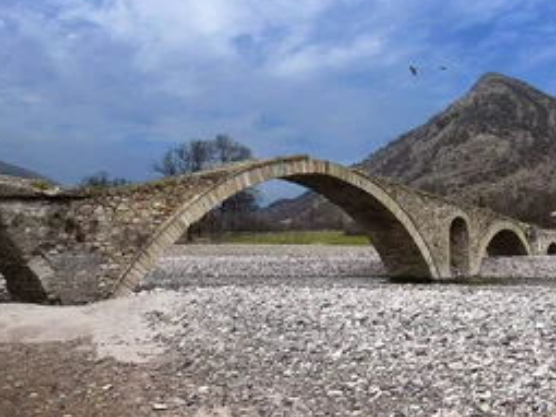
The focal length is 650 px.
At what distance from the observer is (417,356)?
811 centimetres

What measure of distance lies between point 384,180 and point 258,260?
37.2 ft

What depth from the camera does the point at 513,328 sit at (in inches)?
359

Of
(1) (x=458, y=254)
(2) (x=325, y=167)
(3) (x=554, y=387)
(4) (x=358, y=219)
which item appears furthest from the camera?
(1) (x=458, y=254)

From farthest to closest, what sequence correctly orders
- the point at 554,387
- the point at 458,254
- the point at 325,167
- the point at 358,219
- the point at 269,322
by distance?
the point at 458,254 → the point at 358,219 → the point at 325,167 → the point at 269,322 → the point at 554,387

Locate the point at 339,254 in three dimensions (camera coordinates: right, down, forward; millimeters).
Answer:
(3802, 2731, 40012)

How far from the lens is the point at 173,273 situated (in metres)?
27.4

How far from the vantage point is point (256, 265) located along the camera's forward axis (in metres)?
31.9

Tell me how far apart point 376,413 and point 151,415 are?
2.29 metres

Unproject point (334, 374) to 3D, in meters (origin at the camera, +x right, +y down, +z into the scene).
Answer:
(0.69, 1.95, 7.90)

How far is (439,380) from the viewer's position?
7132mm

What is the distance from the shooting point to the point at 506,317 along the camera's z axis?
32.8 feet

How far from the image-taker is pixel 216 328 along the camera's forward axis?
11051mm

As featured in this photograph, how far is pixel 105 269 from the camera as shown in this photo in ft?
51.2

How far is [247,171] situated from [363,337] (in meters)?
10.4

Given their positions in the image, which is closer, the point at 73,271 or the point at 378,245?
the point at 73,271

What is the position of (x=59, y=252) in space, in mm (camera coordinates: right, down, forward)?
(-4811, 926, 15093)

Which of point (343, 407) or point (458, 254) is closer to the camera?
point (343, 407)

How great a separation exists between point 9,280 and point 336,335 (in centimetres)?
916

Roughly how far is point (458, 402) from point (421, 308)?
4754mm

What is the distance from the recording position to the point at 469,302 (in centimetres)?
1194

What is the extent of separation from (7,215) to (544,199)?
57.2 m

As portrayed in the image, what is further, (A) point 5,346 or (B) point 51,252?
(B) point 51,252
